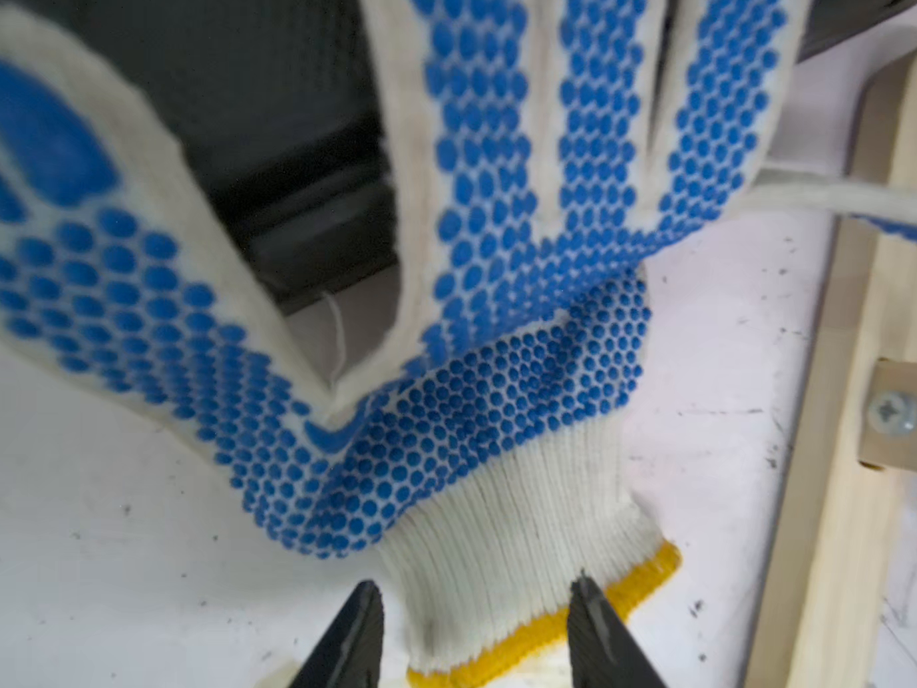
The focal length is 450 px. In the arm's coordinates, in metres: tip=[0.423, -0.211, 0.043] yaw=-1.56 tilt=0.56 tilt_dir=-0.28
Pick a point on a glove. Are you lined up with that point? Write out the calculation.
Glove: at (20, 182)
Spot straight below the gripper: (465, 576)
Offset right in the image ≈ -0.053 m
Offset up in the image ≈ 0.064 m
Image right, in the arm's axes = (cos(yaw), sin(yaw)) = (cos(-1.56), sin(-1.56)) = (0.011, -1.000)
Image up, in the arm's axes = (-sin(yaw), cos(yaw)) = (1.000, 0.011)
Move = offset right × image right + offset up × image up = -0.053 × (0.011, -1.000) + 0.064 × (1.000, 0.011) = (0.063, 0.054) m
New position = tip + move = (0.423, -0.211) + (0.063, 0.054) = (0.486, -0.157) m
Distance to move = √(0.063² + 0.054²) = 0.083 m
Lined up (within 0.02 m)? 0.083 ≥ 0.02, so no
